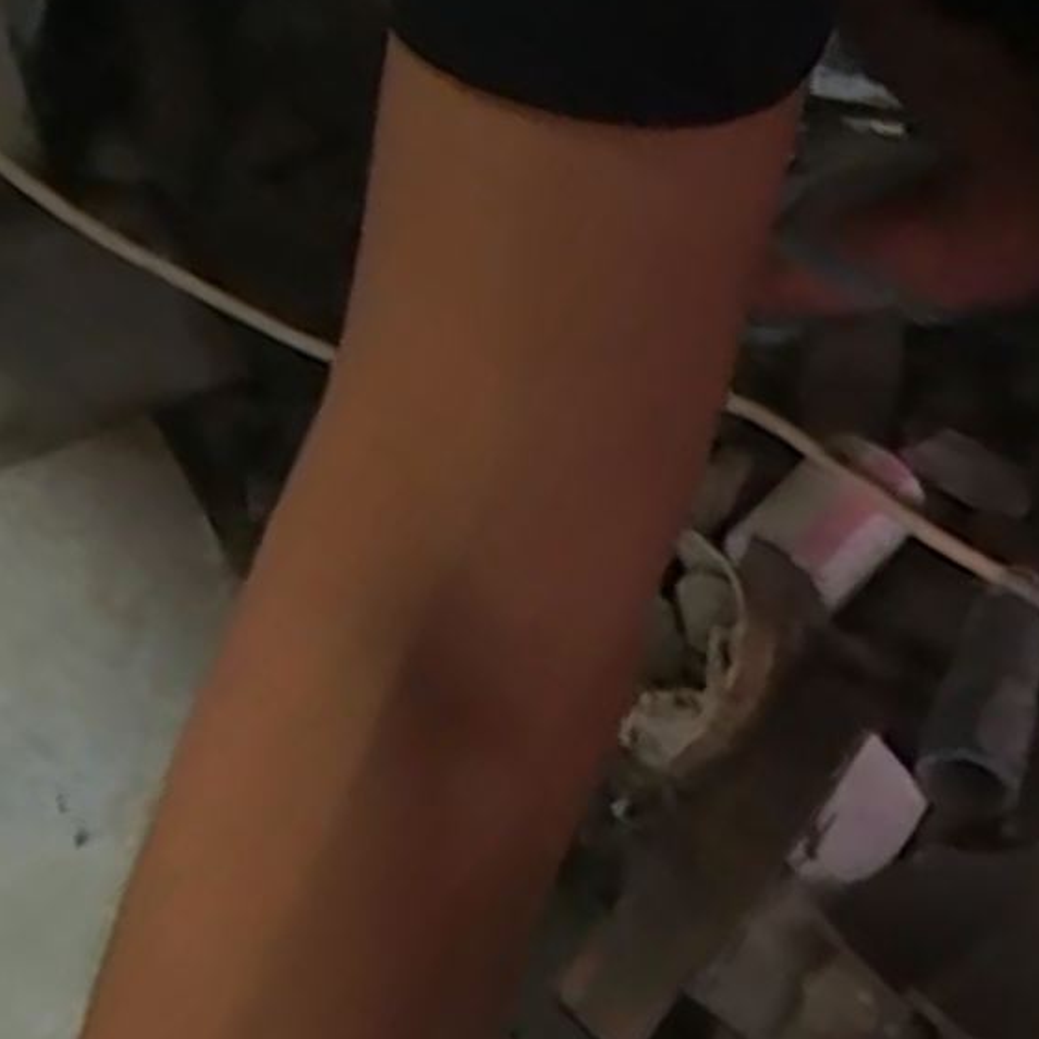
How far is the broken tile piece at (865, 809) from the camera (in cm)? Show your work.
Edges: (889, 747), (804, 879)
Actual size: about 5.0 cm
Apparent size = sqrt((889 - 804)^2 + (879 - 747)^2) = 157 px
Focal length: about 1450 px
Distance from the camera = focal length * actual size / apparent size = 1450 * 5.0 / 157 = 46.2 cm
